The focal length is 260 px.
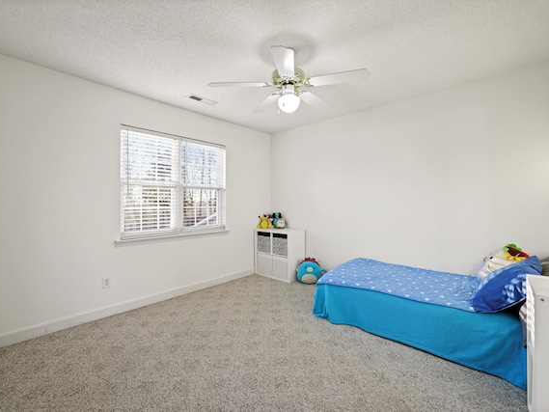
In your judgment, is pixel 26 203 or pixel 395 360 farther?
pixel 26 203

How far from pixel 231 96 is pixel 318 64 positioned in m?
1.21

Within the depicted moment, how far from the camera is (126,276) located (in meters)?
3.07

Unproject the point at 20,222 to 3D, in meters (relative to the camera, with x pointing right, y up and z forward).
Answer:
(-2.30, -0.15, 2.40)

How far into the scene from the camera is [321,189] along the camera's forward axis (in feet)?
13.7

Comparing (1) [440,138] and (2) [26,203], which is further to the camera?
(1) [440,138]

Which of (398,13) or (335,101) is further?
(335,101)

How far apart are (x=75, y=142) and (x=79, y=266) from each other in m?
1.29

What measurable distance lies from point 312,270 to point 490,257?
213cm

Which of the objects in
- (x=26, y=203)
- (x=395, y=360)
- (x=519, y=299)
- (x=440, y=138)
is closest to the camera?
(x=519, y=299)

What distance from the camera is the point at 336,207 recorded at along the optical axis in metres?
4.01

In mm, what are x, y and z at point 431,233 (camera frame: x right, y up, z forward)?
(1905, -338, 3084)

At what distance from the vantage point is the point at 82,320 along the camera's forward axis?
8.92ft

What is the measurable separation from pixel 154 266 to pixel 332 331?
227 centimetres

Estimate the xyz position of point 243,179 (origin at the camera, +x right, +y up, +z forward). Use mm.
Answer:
(-517, 442, 4395)

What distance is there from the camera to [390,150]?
3.43 metres

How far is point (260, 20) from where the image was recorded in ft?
6.12

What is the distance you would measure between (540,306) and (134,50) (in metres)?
3.30

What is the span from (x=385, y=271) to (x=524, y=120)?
2059 mm

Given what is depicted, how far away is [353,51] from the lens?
2.23 m

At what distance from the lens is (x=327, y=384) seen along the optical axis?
1768 millimetres

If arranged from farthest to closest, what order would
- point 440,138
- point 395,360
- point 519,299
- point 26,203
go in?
point 440,138 → point 26,203 → point 395,360 → point 519,299

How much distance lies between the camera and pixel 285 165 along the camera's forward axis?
15.3 feet
